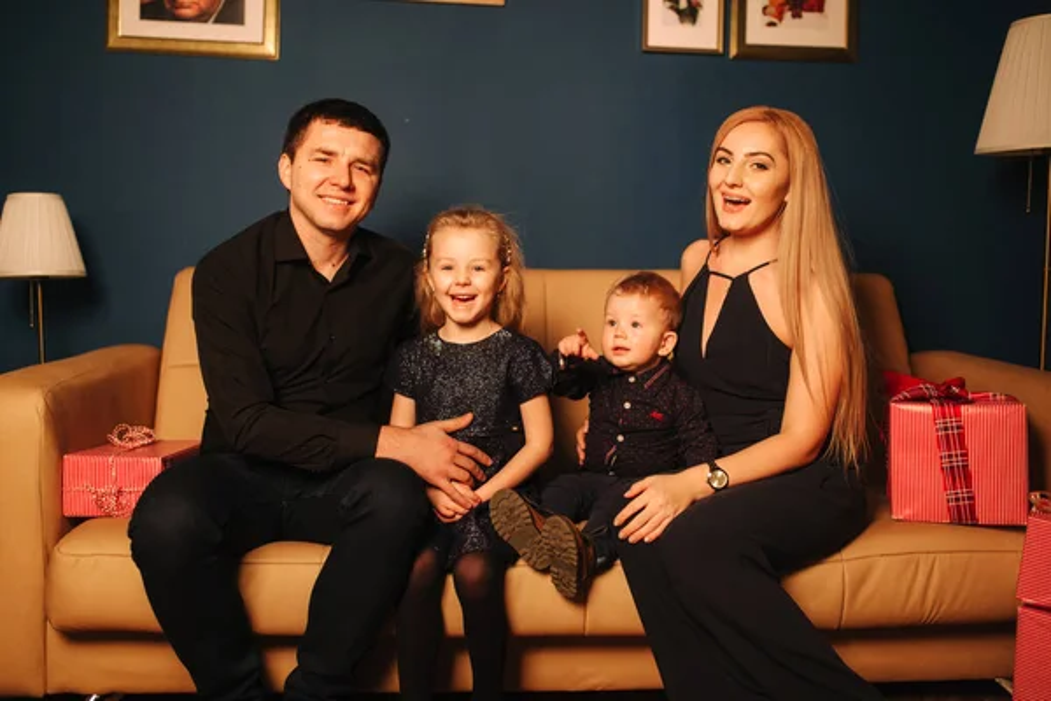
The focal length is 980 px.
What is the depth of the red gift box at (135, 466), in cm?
216.0
